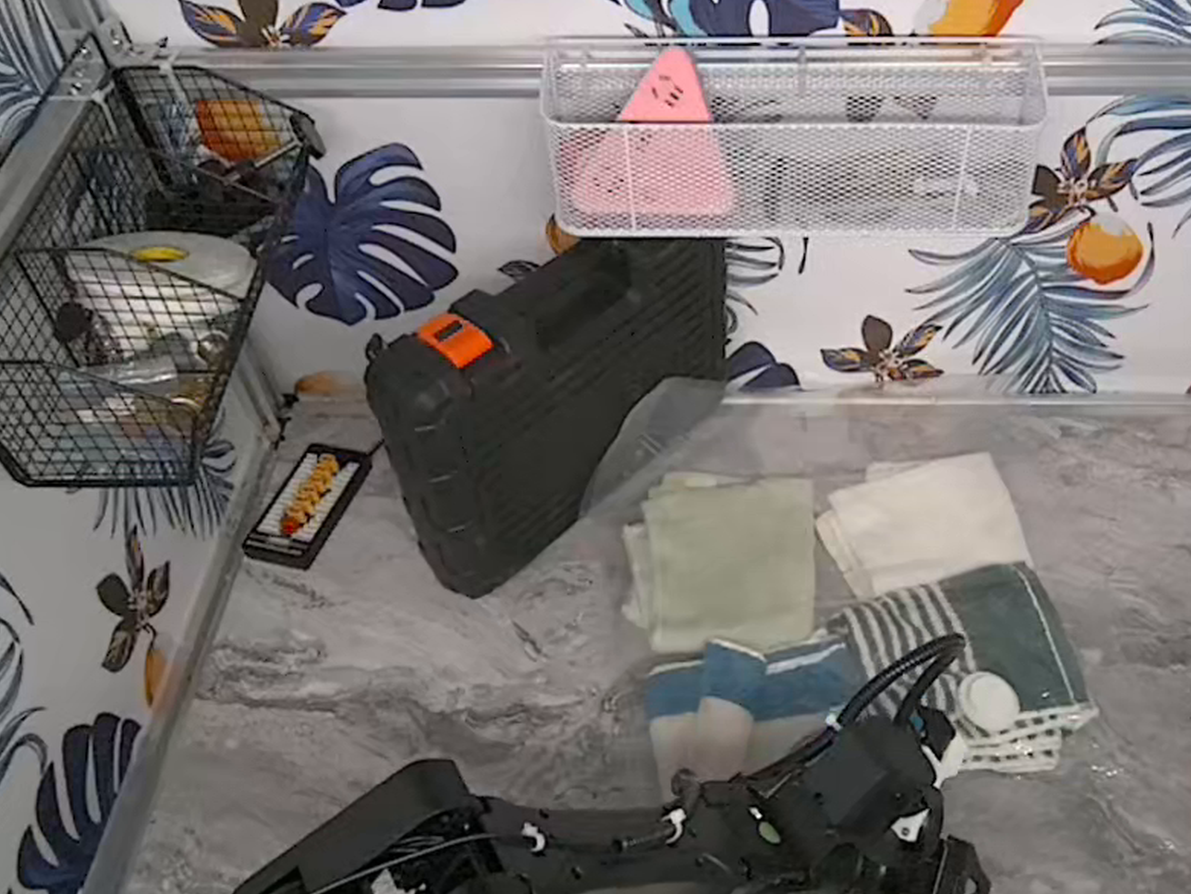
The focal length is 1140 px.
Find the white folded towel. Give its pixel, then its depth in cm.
(911, 522), 111.9 cm
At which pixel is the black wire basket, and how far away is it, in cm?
(87, 322), 85.7 cm
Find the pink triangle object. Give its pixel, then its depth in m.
(664, 156), 0.906 m
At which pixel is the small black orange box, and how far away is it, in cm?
(296, 524), 111.2 cm
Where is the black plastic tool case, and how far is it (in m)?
(502, 414), 0.923 m
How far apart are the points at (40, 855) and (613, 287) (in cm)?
64.3
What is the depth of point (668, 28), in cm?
94.2
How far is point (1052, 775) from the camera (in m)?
0.96
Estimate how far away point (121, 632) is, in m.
1.00
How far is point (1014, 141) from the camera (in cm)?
98.2
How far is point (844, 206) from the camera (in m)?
0.91
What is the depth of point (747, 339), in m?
1.22
